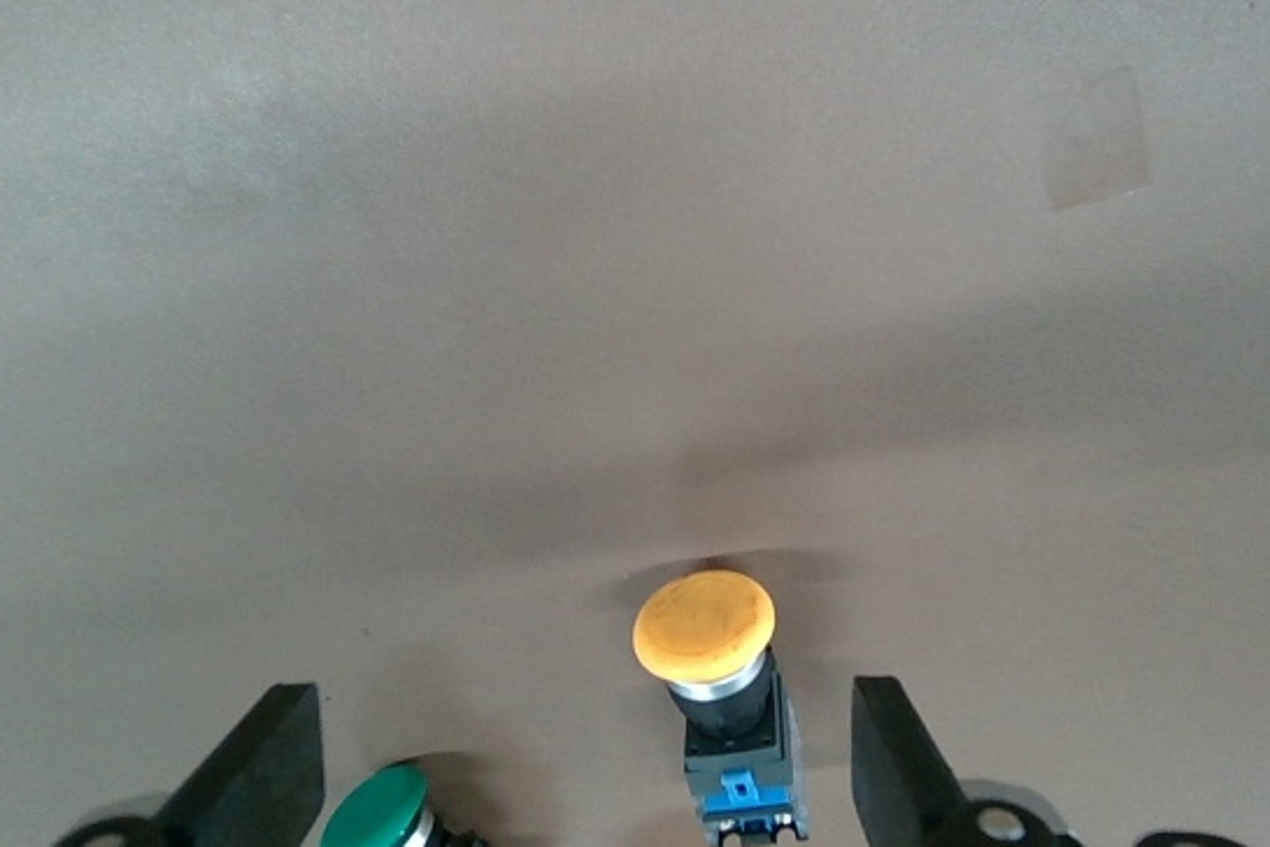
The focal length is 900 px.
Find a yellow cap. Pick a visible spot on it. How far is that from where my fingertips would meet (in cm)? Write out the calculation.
Where the fingertips would meet: pixel (592, 700), depth ≈ 16.4 cm
Yellow cap: pixel (701, 629), depth ≈ 24.0 cm
Ahead = object depth - fingertip depth = 24.0 - 16.4 = 7.6 cm
Right of the fingertips ≈ 2.4 cm
Down from the fingertips ≈ 1.0 cm
Distance = √(ahead² + right² + down²) = √(7.6² + 2.4² + 1.0²) = 8.0 cm
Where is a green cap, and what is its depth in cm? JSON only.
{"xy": [366, 831], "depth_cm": 28.2}
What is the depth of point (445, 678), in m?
0.290
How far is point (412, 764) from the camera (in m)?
0.304
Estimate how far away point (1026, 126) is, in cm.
21.6
